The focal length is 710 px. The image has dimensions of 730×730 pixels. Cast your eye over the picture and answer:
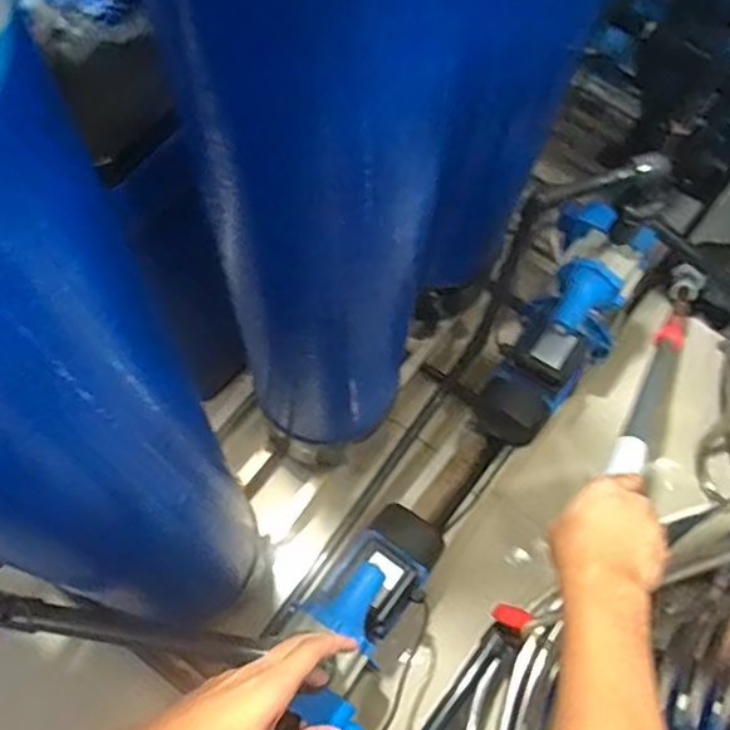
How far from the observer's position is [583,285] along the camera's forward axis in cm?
119.9

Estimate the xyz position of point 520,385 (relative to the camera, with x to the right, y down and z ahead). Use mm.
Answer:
(285, 40, 1324)

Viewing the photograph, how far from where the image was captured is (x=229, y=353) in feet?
4.238

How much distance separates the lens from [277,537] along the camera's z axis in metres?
1.335

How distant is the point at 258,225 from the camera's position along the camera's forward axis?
76.6 cm

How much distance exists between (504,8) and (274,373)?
0.563m

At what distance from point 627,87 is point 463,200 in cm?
68.1

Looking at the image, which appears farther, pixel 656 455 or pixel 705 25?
pixel 656 455

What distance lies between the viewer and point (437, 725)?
1.108 meters

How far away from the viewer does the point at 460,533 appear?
1.421 m

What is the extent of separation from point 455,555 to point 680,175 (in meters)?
0.879

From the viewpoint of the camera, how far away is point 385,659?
1.320 meters

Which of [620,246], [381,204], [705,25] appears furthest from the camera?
[705,25]

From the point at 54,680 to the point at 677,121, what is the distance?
5.014 feet

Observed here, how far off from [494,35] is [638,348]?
94.8cm

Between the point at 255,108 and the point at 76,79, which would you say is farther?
the point at 76,79

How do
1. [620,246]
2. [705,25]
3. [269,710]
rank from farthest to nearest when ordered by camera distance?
[705,25], [620,246], [269,710]

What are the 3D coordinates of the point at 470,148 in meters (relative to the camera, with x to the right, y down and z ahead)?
(0.145, -0.299, 1.028)

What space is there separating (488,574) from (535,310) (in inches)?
20.34

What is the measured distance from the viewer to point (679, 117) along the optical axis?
1370 mm

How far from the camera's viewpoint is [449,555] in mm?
1419

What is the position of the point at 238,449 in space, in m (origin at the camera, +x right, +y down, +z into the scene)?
(-0.273, 0.181, 1.490)

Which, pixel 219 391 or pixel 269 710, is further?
pixel 219 391
